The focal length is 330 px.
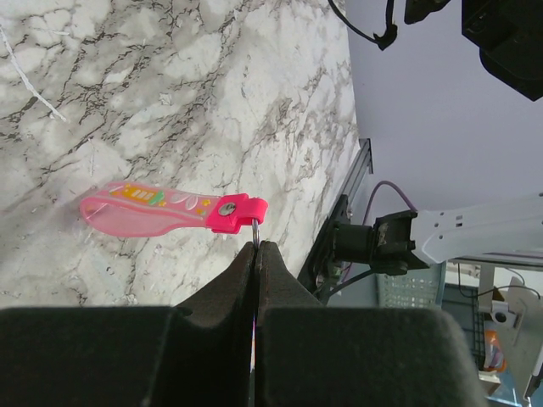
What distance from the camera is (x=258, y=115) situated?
33.0 cm

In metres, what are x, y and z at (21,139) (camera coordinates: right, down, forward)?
(-0.112, -0.030, 0.146)

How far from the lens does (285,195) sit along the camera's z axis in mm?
395

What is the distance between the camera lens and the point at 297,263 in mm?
439

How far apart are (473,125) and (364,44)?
265mm

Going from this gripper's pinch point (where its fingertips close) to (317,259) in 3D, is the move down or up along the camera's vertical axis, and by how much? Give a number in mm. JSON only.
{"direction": "down", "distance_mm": 58}

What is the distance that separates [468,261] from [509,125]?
1.179 ft

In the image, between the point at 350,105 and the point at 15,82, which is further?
the point at 350,105

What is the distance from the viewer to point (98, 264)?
0.183 metres

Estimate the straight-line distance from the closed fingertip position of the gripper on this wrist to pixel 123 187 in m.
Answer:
0.083

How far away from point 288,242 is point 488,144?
506mm

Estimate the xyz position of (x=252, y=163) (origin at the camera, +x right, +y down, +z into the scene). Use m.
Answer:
(-0.022, -0.044, 0.324)

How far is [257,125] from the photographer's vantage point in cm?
32.9

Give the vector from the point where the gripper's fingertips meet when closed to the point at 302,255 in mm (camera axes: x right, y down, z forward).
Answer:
(45, 46, 304)

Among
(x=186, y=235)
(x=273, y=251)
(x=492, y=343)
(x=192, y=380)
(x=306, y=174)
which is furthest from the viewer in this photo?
(x=492, y=343)

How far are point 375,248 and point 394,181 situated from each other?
33.6 centimetres

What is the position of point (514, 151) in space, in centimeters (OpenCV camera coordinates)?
(47.1, -11.1, 64.6)

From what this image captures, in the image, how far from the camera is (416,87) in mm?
646

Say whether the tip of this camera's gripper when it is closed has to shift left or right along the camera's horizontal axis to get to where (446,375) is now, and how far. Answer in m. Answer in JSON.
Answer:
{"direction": "right", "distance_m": 0.023}

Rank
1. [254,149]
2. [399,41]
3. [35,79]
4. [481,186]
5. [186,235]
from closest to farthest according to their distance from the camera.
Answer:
[35,79] < [186,235] < [254,149] < [399,41] < [481,186]

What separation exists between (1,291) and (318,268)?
0.399m

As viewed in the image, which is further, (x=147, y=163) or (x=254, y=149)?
(x=254, y=149)

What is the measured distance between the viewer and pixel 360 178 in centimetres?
72.2

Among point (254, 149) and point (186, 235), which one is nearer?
point (186, 235)

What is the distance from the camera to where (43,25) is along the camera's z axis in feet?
0.498

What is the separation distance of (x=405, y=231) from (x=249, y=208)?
39.2 centimetres

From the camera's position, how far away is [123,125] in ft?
0.632
